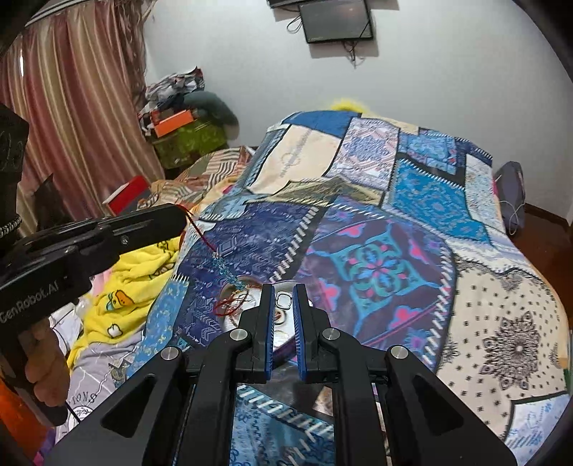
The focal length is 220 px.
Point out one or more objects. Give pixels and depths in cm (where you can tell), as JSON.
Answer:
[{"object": "red cord bracelet", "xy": [225, 267]}, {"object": "white heart-shaped dish", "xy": [282, 327], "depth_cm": 20.0}, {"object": "patchwork bedspread", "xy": [376, 258], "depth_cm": 24.6}, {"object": "small metal ring", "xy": [283, 300]}]

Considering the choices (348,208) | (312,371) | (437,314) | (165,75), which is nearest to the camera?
(312,371)

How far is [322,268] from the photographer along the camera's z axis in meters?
0.263

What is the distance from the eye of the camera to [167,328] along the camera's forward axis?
0.287 meters

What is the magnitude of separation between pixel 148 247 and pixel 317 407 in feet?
1.638

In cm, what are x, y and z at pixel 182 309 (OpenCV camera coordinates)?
(-13.4, 10.0, 27.6)

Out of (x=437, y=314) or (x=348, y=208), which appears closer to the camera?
(x=437, y=314)

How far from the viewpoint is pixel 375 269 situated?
23.8 cm

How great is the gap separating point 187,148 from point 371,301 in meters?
1.576

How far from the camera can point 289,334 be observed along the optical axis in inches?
7.49

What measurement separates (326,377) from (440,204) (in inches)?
20.88

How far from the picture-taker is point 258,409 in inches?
6.20

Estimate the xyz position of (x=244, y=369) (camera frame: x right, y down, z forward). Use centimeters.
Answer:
(-1.2, 4.6, 6.6)

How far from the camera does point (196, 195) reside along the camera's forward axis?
34.69 inches

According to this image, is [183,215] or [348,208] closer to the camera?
[183,215]

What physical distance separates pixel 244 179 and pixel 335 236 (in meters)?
0.374

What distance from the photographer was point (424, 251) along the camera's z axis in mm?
242

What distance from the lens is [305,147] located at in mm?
603
